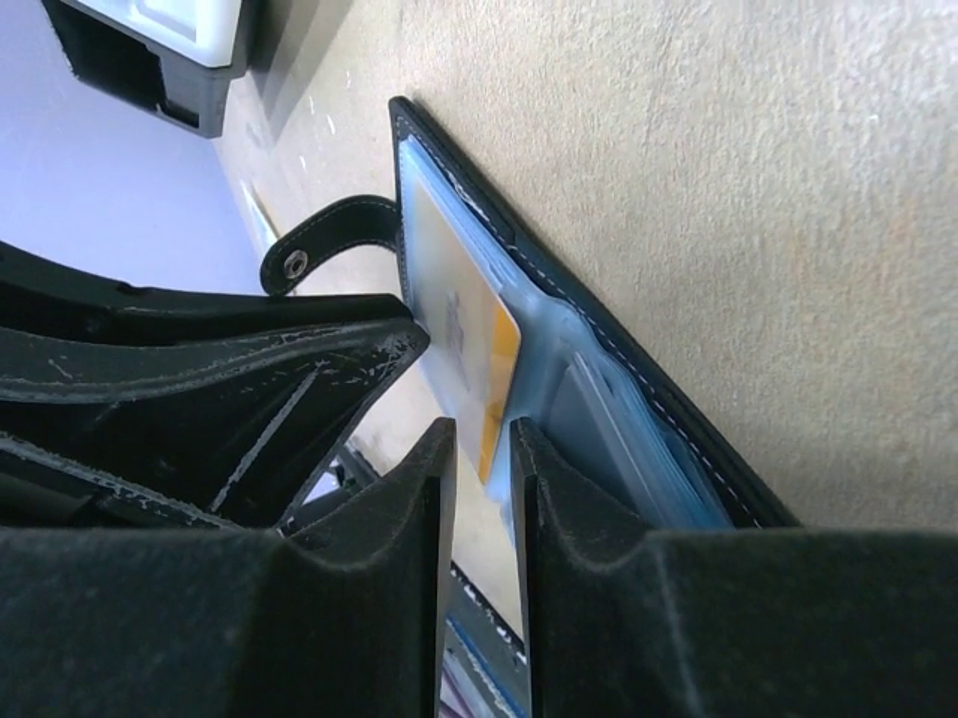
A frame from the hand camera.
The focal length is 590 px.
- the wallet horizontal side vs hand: left
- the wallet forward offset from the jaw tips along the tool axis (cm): 6.8
